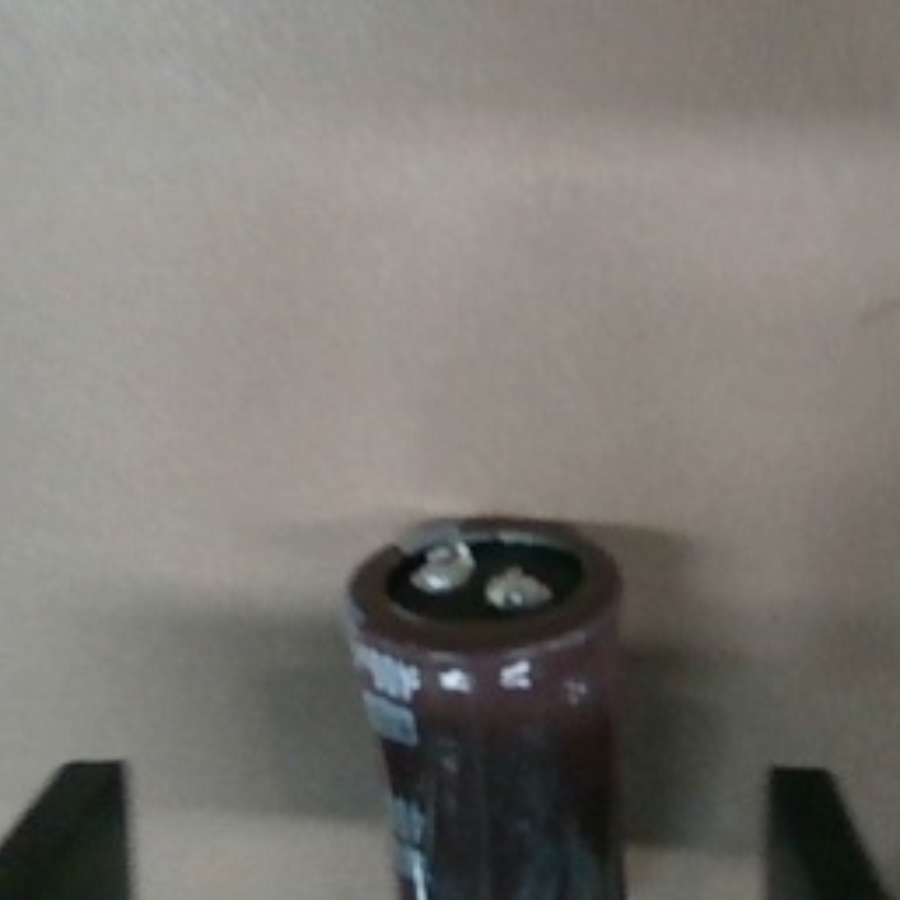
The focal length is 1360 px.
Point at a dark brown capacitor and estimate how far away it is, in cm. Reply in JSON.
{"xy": [495, 814], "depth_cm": 14.2}
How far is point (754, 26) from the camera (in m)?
0.138
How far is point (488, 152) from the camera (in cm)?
14.6
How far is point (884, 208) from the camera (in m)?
0.141
